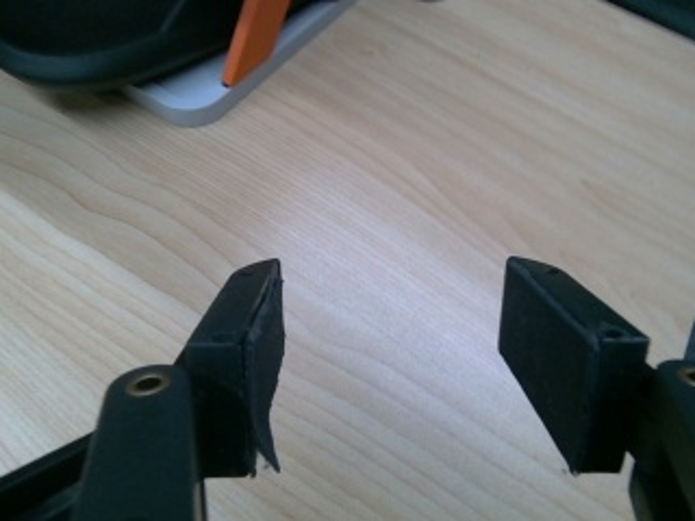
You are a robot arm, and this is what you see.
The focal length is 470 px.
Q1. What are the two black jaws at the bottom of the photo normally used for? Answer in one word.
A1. Gripping

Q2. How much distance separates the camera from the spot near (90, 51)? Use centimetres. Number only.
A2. 22.5

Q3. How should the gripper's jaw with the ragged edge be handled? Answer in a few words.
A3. Gently, avoiding the torn edge.

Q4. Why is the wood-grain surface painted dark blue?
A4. The wood-grain surface is not dark blue; it is a light tan colour.

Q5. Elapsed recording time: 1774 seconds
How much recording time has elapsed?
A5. 1774 seconds

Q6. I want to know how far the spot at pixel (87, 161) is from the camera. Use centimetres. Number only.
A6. 24.1

